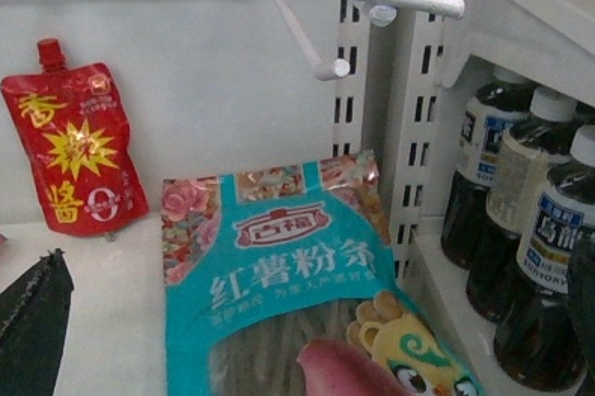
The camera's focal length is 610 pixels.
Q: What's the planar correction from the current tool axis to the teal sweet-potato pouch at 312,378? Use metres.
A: Right: 0.023 metres, down: 0.227 metres.
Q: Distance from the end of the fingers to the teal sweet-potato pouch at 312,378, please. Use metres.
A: Approx. 0.277 metres.
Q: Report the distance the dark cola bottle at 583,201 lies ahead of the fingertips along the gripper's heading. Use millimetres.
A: Approx. 234 millimetres.
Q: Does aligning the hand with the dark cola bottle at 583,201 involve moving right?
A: Yes.
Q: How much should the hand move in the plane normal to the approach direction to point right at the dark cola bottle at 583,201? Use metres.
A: Right: 0.199 metres, down: 0.155 metres.
